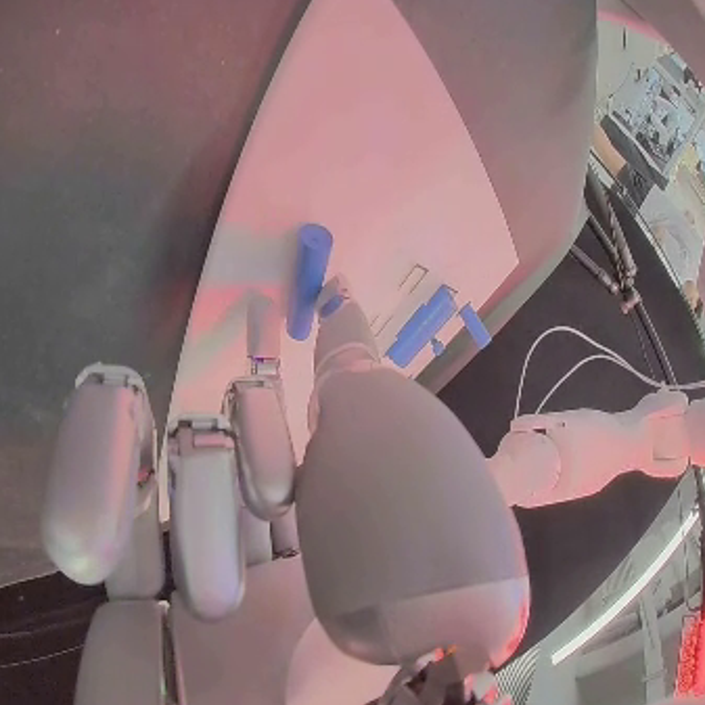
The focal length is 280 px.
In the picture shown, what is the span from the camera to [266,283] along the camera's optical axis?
12.3 cm

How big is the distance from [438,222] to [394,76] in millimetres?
93

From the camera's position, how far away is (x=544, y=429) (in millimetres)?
356

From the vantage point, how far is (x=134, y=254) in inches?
3.02

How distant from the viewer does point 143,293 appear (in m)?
0.088

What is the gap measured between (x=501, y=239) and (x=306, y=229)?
22.5 cm

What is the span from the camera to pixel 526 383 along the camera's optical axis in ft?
2.247

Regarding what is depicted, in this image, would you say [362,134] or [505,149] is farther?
[505,149]

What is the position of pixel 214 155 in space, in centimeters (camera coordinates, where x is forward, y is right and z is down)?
(7.5, -4.2, -5.1)

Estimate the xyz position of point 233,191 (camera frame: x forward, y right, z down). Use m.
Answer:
(0.084, -0.039, -0.044)

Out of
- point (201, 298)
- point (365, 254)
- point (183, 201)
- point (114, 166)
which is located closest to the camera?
point (114, 166)

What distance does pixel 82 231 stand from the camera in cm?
5.8

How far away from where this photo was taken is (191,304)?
108 mm

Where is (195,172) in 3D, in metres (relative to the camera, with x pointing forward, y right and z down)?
(0.074, -0.048, -0.047)

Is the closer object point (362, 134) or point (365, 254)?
point (362, 134)

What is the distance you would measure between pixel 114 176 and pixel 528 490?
45.4cm

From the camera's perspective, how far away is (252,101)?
0.070 meters

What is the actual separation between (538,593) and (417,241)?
1153mm

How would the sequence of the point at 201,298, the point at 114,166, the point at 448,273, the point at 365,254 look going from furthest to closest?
1. the point at 448,273
2. the point at 365,254
3. the point at 201,298
4. the point at 114,166

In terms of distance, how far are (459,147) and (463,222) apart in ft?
0.201

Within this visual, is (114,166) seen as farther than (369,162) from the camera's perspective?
No

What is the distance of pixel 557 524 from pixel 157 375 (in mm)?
1126

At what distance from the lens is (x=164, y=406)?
5.38 inches
